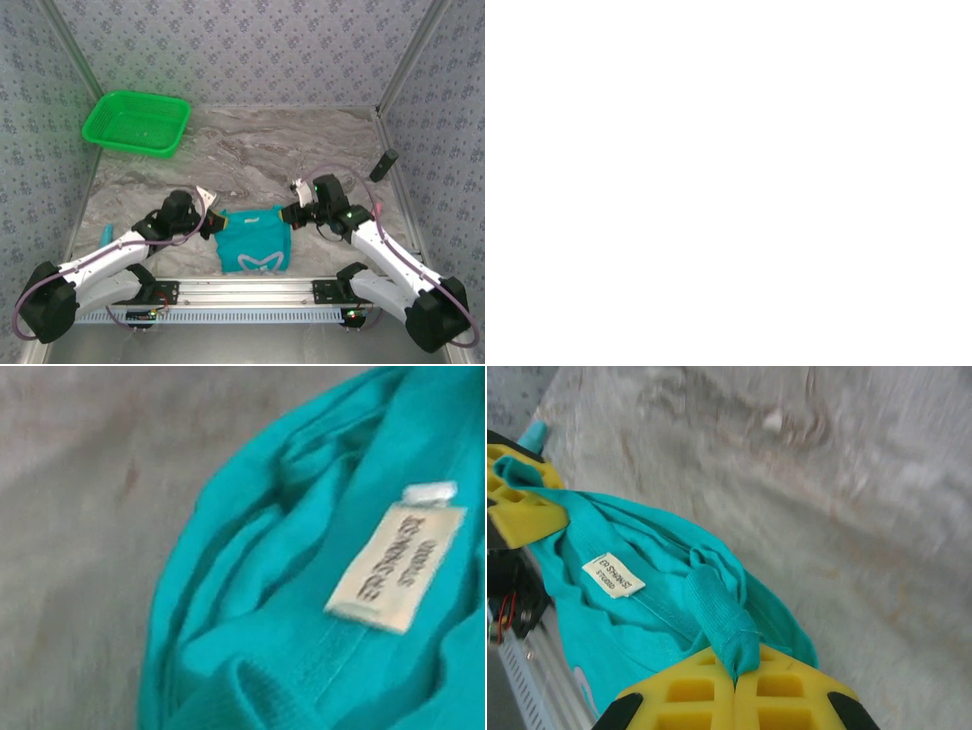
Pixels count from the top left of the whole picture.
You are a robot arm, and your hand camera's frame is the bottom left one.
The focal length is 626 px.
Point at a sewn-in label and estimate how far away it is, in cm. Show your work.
Pixel: (393, 570)
Endpoints: (371, 538), (434, 569)
Apparent span = sqrt((434 - 371)**2 + (569 - 538)**2) = 70 px
True span ~ 1.5 cm
Depth = focal length * true span / apparent span = 626 * 1.5 / 70 = 13.4 cm
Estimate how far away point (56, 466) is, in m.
0.239
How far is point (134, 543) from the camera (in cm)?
24.2
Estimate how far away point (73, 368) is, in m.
0.264
